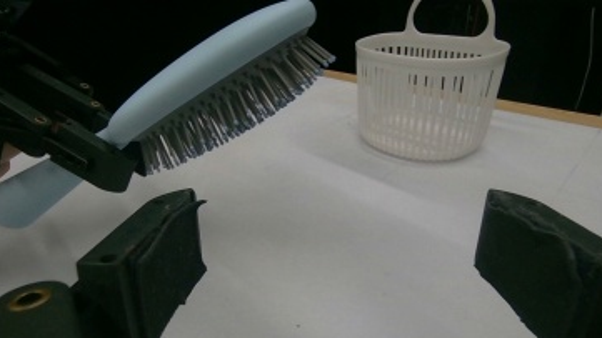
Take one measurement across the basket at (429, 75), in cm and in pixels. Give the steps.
Actual size: about 12.1 cm
Edge pixels: (357, 80), (499, 80)
Apparent size = 499 - 357 = 142 px
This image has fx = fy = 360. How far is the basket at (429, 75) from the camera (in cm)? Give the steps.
Distance from the camera = focal length * actual size / apparent size = 360 * 12.1 / 142 = 30.7 cm
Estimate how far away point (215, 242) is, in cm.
25.8
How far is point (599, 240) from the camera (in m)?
0.072
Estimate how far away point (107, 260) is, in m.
0.066
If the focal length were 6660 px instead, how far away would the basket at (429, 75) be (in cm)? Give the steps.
Distance from the camera = focal length * actual size / apparent size = 6660 * 12.1 / 142 = 567.5 cm
